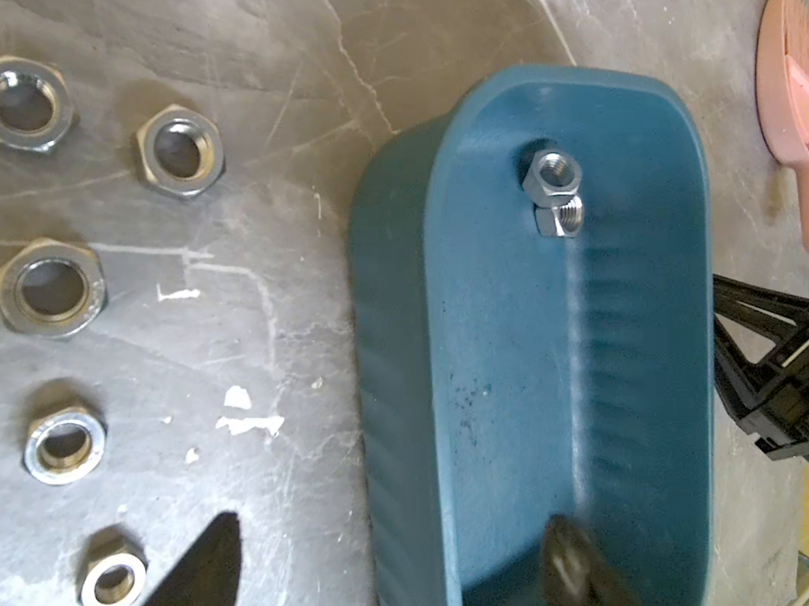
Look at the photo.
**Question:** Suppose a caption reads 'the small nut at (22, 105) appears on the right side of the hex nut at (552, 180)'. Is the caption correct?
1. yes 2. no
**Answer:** 2

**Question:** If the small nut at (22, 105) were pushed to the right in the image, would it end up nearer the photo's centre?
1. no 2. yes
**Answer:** 2

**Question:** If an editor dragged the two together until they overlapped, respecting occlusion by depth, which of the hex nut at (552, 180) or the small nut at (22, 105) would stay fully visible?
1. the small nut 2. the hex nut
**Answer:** 1

